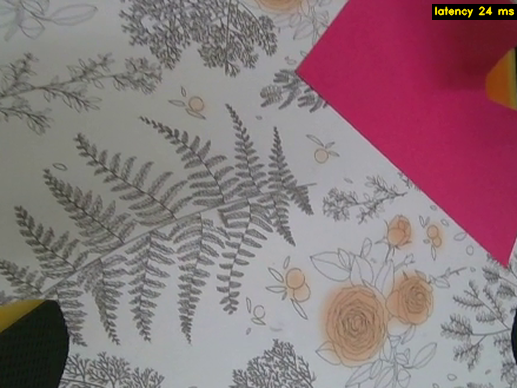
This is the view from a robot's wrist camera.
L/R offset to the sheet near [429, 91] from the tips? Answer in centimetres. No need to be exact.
Maybe 10 centimetres right.
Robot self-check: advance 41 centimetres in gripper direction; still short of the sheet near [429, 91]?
no
